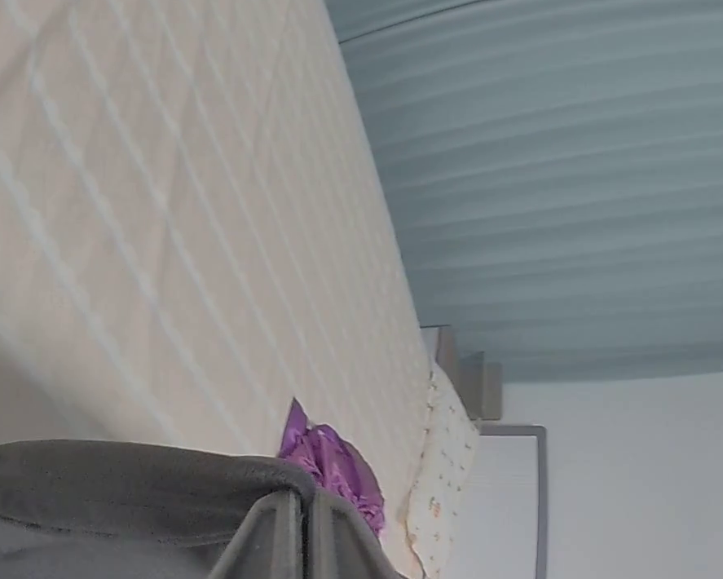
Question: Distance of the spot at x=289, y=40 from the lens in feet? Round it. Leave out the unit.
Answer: 3

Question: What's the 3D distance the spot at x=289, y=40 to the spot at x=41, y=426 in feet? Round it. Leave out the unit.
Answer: 3

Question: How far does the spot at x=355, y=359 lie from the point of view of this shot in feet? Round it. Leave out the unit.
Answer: 3

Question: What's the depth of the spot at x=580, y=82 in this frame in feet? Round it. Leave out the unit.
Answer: 4

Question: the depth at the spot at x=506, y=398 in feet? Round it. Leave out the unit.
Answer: 7

